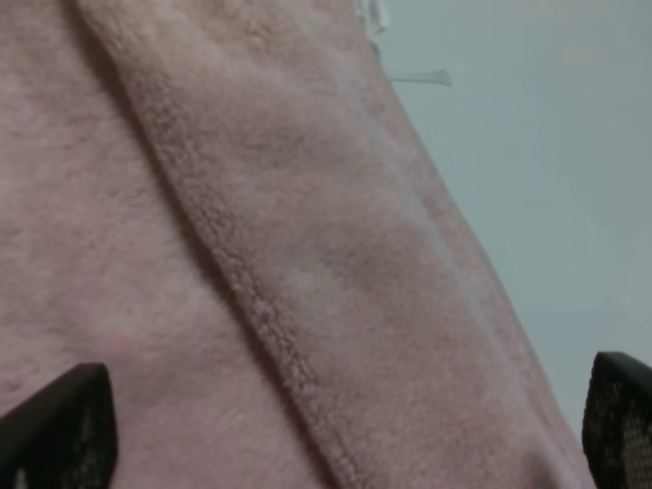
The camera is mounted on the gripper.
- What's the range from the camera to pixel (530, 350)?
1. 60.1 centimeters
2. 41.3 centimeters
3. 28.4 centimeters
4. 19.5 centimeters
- 4
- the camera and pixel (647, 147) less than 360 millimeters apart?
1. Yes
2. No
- 1
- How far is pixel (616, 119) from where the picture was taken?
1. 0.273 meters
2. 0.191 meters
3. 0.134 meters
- 1
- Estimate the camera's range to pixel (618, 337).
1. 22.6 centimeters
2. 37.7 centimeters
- 1
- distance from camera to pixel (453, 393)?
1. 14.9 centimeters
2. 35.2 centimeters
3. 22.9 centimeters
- 1
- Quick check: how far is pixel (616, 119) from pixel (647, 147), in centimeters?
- 2.0 centimeters
